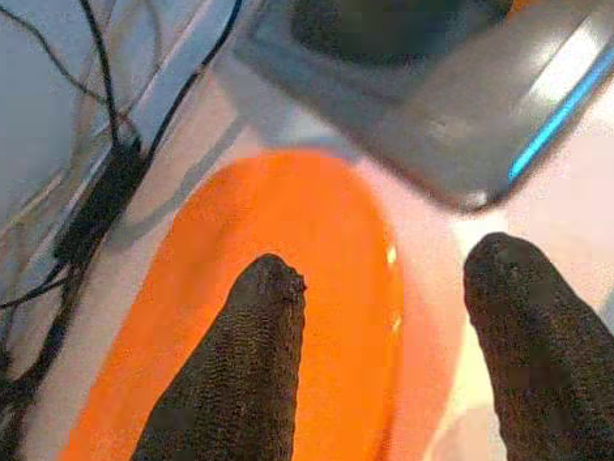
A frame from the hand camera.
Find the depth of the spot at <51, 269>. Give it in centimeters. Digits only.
57.6
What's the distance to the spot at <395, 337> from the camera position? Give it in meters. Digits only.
0.154
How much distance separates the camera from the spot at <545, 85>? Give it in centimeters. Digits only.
16.6
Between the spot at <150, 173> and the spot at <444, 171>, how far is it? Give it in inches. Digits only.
15.4
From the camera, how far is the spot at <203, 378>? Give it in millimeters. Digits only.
69
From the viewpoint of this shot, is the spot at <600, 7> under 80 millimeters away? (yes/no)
no
